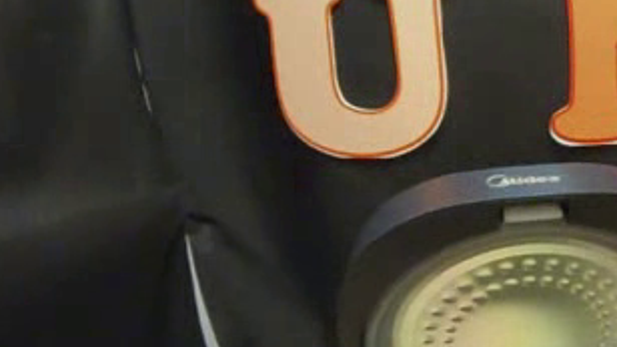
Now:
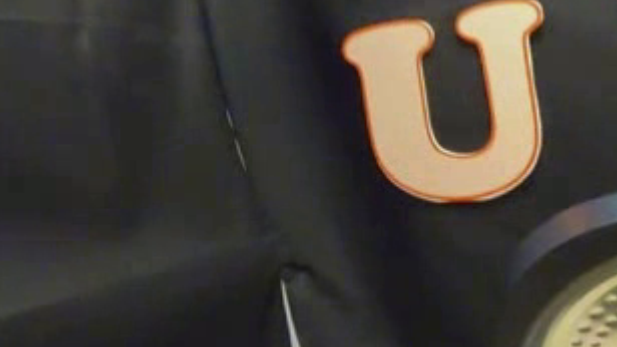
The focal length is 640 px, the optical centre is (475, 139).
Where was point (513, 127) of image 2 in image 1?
[419, 84]
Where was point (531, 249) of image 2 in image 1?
[376, 227]
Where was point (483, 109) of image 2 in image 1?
[390, 64]
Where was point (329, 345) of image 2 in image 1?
[234, 301]
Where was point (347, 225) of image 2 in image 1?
[253, 177]
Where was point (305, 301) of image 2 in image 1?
[209, 255]
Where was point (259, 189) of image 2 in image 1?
[164, 141]
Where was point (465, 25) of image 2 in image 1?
out of view
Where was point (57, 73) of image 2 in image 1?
out of view
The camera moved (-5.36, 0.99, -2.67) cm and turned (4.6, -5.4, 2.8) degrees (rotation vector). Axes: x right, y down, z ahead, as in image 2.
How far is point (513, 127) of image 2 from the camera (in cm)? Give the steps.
Same point in image 1: (419, 84)
Lens distortion: too large to triangulate
Depth by eye ≈ 93.3 cm
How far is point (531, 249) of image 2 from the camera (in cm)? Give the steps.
Same point in image 1: (376, 227)
Lens distortion: too large to triangulate
Depth by eye ≈ 38.8 cm
